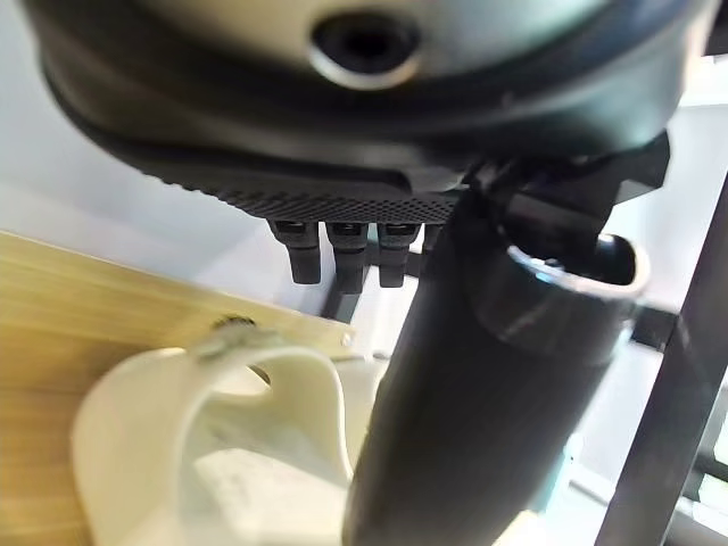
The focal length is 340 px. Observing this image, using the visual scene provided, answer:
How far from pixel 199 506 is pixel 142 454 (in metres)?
0.03

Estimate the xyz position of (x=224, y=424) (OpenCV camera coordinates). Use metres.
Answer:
(-0.081, 0.073, 0.180)

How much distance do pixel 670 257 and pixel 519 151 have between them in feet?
0.57

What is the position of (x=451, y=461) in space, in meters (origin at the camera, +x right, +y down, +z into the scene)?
(0.012, 0.031, 0.060)

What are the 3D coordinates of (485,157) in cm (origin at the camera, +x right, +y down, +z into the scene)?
(1.6, -1.9, 5.2)

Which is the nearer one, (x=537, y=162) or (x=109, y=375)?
(x=537, y=162)

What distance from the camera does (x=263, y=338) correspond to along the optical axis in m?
0.17

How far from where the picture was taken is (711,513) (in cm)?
16.2

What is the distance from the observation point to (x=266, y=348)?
168mm

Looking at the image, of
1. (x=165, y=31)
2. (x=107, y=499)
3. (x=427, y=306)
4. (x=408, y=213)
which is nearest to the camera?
(x=165, y=31)

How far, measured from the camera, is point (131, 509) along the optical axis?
14.3cm

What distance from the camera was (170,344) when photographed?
8.49 inches

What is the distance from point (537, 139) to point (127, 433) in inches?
7.83

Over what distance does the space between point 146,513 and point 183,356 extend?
0.06 meters

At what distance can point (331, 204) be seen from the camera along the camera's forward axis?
0.08 meters

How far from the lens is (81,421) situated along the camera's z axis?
17.5 centimetres

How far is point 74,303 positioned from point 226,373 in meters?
0.10

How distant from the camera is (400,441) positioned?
0.06m

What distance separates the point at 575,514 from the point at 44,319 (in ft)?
0.92

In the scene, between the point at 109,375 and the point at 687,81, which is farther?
the point at 109,375

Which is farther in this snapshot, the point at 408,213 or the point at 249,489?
the point at 249,489

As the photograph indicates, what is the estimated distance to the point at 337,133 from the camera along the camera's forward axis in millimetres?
49

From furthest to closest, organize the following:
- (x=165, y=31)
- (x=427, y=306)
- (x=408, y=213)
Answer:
(x=408, y=213), (x=427, y=306), (x=165, y=31)
